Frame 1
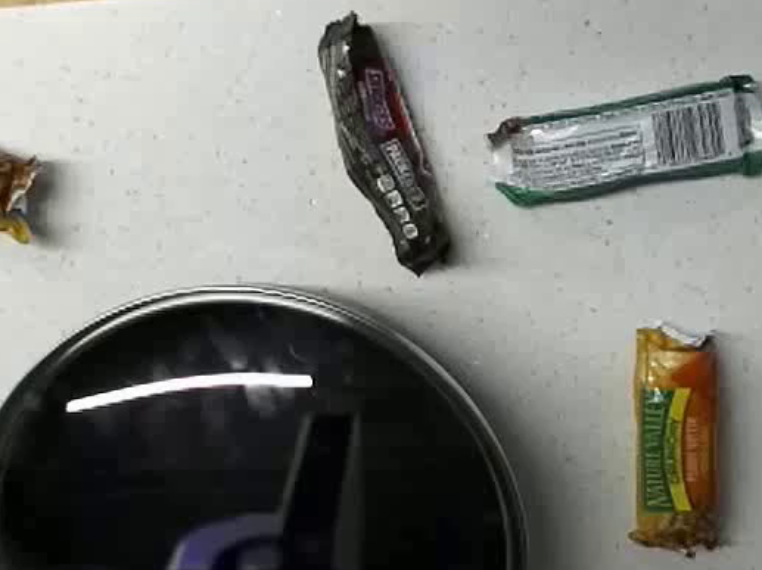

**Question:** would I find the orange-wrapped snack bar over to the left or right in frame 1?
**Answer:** right

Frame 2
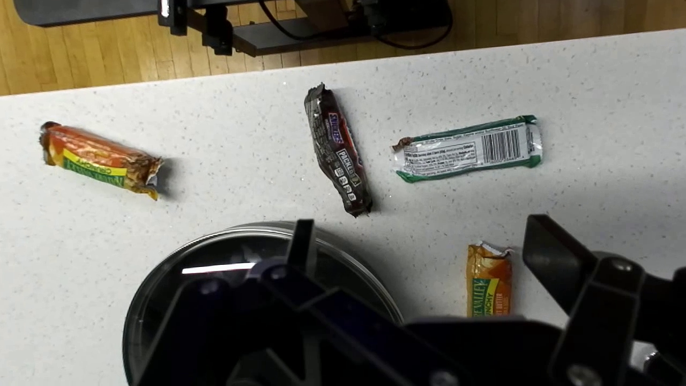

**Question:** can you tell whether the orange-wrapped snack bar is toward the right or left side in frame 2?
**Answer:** left

